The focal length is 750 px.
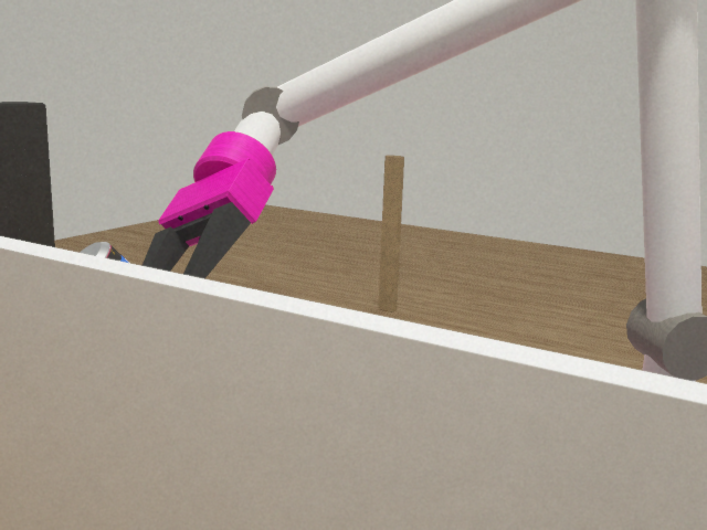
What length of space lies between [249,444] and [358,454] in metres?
0.065

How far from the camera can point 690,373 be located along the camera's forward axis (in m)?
0.604

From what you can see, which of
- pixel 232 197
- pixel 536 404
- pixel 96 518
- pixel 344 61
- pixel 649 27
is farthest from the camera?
pixel 344 61

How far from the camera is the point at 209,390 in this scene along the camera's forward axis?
0.389 meters

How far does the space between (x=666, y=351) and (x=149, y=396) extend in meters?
0.406

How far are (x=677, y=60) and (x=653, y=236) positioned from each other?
136 mm

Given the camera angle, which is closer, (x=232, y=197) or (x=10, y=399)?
(x=10, y=399)

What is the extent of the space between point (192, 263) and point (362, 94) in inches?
9.04

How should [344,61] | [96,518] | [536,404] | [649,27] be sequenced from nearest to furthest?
[536,404], [96,518], [649,27], [344,61]

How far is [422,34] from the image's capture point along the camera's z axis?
0.627 m

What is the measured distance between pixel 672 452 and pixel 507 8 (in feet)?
1.366

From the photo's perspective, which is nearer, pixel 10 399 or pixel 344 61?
pixel 10 399

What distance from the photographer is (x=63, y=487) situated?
0.471m

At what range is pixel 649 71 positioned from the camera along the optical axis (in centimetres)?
56.1

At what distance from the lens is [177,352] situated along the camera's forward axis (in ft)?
1.298

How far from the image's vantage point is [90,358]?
0.433 meters

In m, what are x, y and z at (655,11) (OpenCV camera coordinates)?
(0.220, -0.185, 0.545)

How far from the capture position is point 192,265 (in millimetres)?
571

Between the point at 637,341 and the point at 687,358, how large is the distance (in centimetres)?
4.6

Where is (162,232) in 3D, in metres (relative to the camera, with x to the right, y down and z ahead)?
(-0.166, -0.028, 0.650)

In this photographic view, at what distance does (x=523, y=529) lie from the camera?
0.312 metres

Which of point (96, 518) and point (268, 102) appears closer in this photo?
point (96, 518)

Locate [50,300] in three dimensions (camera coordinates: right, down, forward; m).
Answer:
(-0.179, 0.021, 0.441)
